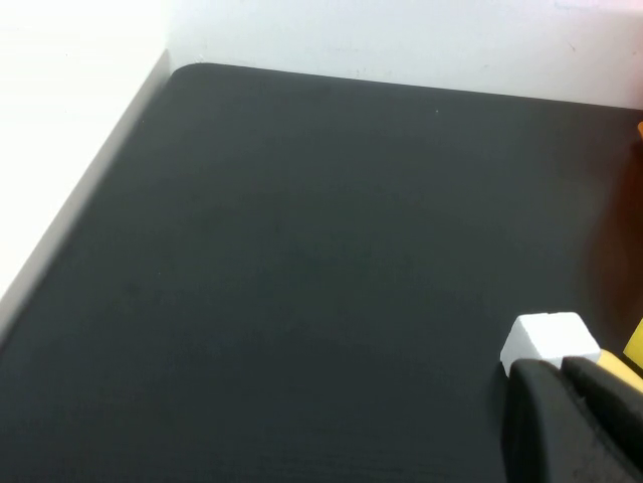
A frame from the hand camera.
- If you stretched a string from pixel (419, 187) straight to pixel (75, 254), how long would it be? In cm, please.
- 22.6 centimetres
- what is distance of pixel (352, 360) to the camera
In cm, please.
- 30.1 centimetres
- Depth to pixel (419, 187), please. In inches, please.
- 16.7 inches
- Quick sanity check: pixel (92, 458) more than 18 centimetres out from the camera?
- yes
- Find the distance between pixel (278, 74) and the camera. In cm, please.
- 52.3 centimetres
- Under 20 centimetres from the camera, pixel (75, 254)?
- no
